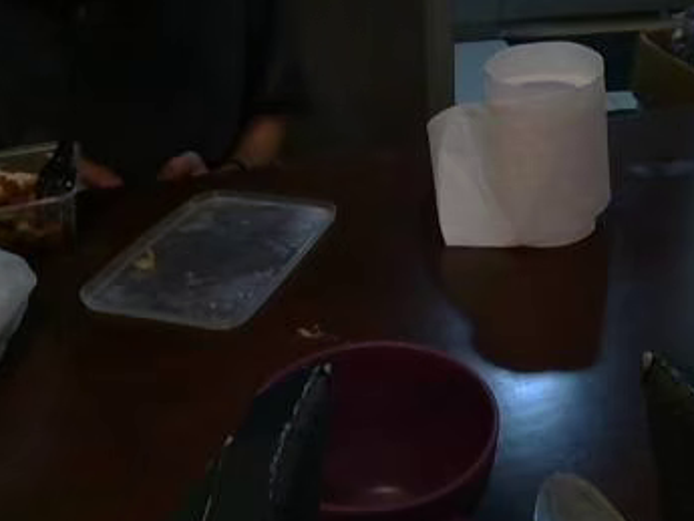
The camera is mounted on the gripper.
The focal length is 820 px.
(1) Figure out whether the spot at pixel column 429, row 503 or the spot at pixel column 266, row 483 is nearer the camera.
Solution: spot at pixel column 266, row 483
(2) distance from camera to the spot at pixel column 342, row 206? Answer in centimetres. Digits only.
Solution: 61.0
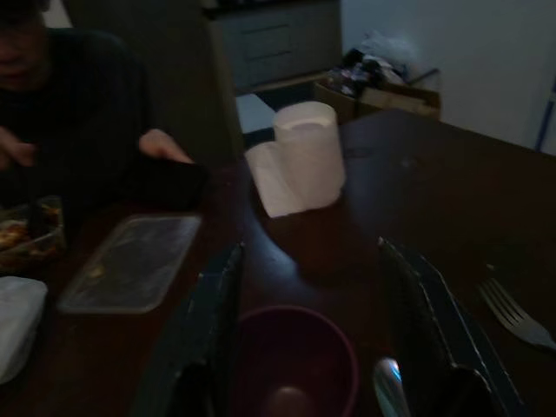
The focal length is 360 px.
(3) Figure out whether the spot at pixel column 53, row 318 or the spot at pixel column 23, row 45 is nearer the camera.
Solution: spot at pixel column 53, row 318
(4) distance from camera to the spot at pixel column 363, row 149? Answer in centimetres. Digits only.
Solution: 57.7
